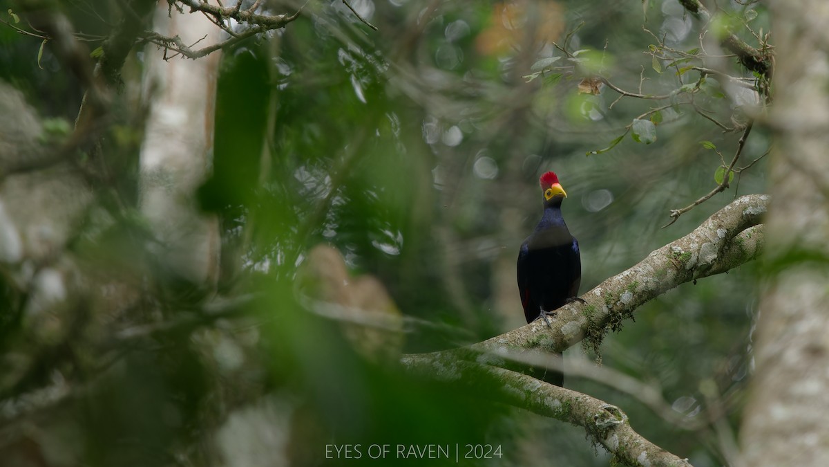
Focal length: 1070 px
Estimate the distance from the camera to the bird at pixel (548, 267). I need it in centimetres. Number only. 269.8
Estimate depth: point (100, 384). I need it in centimetres. Number only. 91.8
what depth is point (367, 258) at
I need it in centimetres. Number only. 92.7
Range to point (334, 74) (centimetres)? Number only. 93.7
Depth reading at point (402, 249) (centimetres)? Number only. 92.6
Distance, point (334, 74) to the bird at pixel (548, 267) (centimetres)? Number only. 182.1
